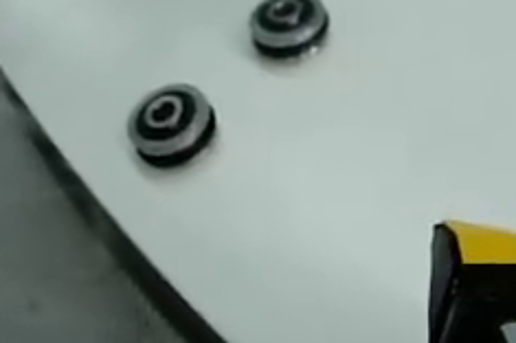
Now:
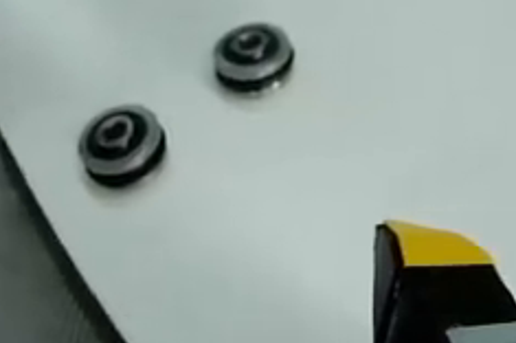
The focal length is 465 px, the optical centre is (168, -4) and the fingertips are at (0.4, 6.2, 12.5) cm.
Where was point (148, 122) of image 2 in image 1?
[195, 99]
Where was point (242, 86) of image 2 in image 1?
[281, 53]
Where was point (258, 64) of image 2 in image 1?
[294, 31]
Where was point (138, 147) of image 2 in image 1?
[188, 125]
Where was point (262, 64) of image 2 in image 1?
[298, 30]
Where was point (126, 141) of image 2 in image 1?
[176, 121]
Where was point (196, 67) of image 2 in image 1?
[233, 38]
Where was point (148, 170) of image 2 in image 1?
[200, 147]
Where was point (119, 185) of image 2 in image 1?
[173, 165]
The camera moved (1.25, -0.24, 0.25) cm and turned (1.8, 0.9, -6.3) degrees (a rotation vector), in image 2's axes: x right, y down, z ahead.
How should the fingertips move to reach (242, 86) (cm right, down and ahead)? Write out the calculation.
Match in image 1: (281, 53)
Lens distortion: small
Without the rotation = (281, 53) rotated by (-1.8, -0.9, 6.3) degrees = (266, 79)
Disparity in x = 266 - 242 = 24 px
Pixels from centre = 266 - 168 = 98 px
Depth = (focal length * move right - pixels from centre * move ahead) / disparity = (465 * 1.25 - 98 * 0.25) / 24 = (581.25 - 24.5) / 24 = 556.75 / 24 = 23.2 cm
Right of the camera ≈ 3.8 cm
Down from the camera ≈ 4.6 cm
From the fingertips = (right, down, depth) - fingertips = (3.8, 4.6, 23.2) - (0.4, 6.2, 12.5) = (3.4, -1.6, 10.7) cm
Would closing now pinch that exact spot? no
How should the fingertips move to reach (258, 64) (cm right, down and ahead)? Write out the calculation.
Match in image 1: (294, 31)
Lens distortion: too large to triangulate
Depth ≈ 22.9 cm
Right of the camera = (x - centre x) * depth / focal length = (258 - 168) * 22.9 / 465 = 4.4 cm
Down from the camera = (y - centre y) * depth / focal length = (64 - (-4)) * 22.9 / 465 = 3.3 cm
From the fingertips = (right, down, depth) - fingertips = (4.4, 3.3, 22.9) - (0.4, 6.2, 12.5) = (4.0, -2.9, 10.4) cm
Would closing now pinch that exact spot? no
